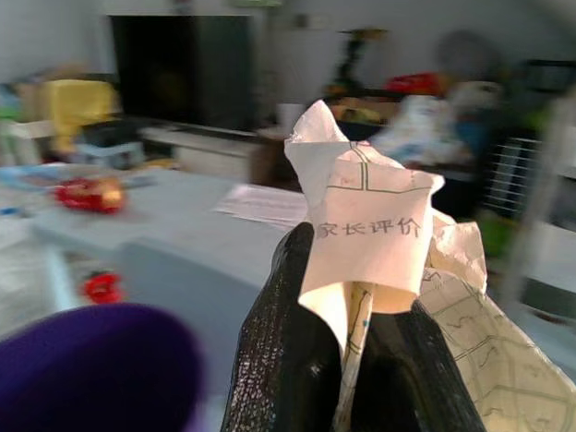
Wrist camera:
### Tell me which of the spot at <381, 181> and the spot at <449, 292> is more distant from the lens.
spot at <449, 292>

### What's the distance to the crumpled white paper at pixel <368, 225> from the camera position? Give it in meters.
0.065

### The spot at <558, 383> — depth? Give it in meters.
0.082

